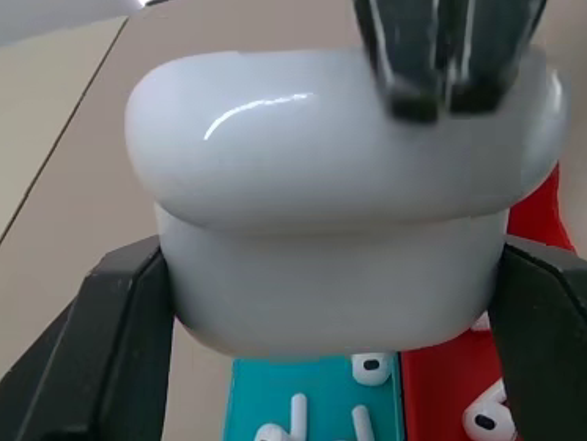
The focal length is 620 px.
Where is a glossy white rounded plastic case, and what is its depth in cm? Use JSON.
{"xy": [326, 227], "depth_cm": 7.5}
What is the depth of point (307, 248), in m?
0.084
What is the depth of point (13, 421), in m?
0.062
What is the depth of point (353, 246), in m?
0.084
